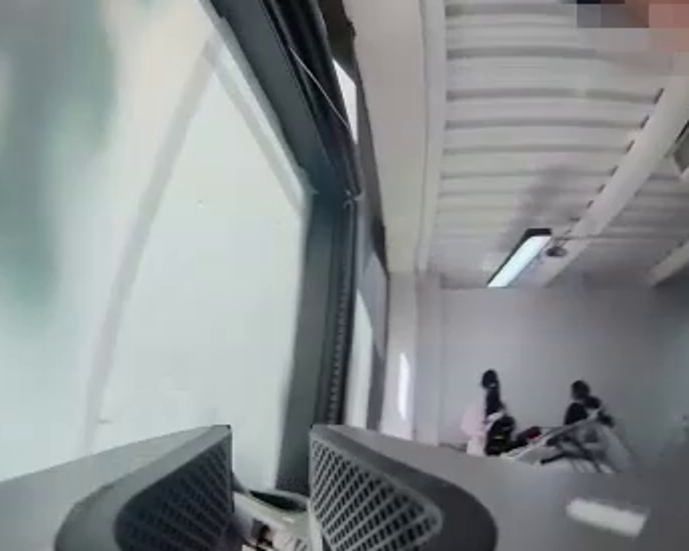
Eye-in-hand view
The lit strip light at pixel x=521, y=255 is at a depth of 306 cm.
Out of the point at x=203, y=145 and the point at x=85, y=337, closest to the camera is the point at x=85, y=337.
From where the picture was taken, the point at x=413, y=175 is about 212 cm away.
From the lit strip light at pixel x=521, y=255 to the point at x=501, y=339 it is 139 cm.
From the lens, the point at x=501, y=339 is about 396 cm away.
